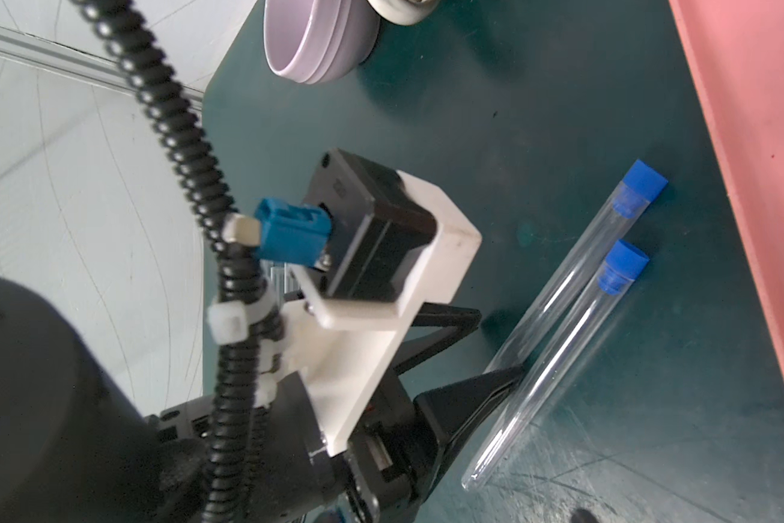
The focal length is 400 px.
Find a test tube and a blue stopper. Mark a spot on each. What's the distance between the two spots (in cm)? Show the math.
Test tube: pixel (623, 266), depth ≈ 17.9 cm
Blue stopper: pixel (643, 183), depth ≈ 17.6 cm
Gap across the image ≈ 3.4 cm
Depth gap = 17.9 − 17.6 = 0.3 cm
Straight-line distance = √(gap across the image² + depth gap²) = √(3.4² + 0.3²) = 3.4 cm
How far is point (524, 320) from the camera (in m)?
0.229
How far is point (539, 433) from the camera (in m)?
0.219
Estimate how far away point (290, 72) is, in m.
0.315
